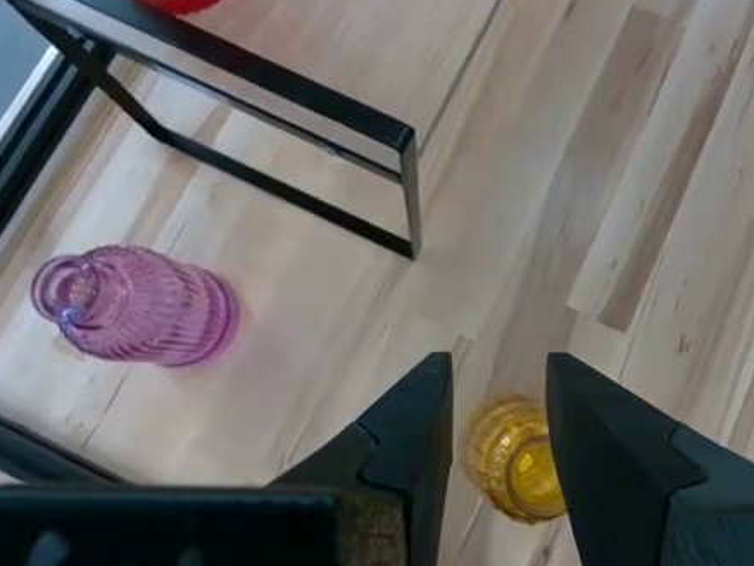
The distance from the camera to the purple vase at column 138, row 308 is 0.275 metres.
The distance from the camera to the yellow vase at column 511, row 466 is 0.258 metres.
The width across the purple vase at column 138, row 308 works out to 0.058 metres.
